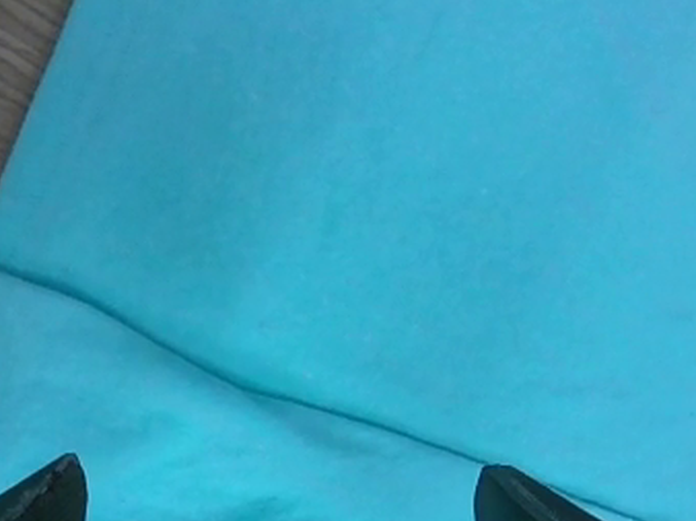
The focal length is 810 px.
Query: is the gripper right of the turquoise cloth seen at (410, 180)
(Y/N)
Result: N
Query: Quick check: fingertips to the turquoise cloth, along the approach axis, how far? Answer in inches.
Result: 5.6
